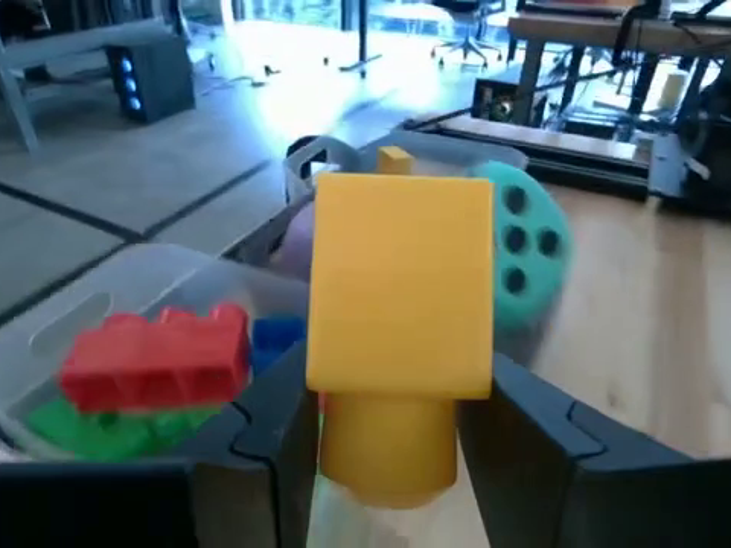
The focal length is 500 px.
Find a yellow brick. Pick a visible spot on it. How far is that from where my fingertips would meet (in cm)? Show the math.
Where the fingertips would meet: at (391, 365), depth ≈ 11.0 cm
Yellow brick: at (401, 245), depth ≈ 8.5 cm
Ahead = object depth − fingertip depth = 8.5 − 11.0 = -2.5 cm
Right of the fingertips ≈ -0.1 cm
Down from the fingertips ≈ -2.5 cm
Distance = √(ahead² + right² + down²) = √((-2.5)² + (-0.1)² + (-2.5)²) = 3.5 cm
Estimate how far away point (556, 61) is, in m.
2.543
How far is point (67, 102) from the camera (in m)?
3.788
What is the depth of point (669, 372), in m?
0.338
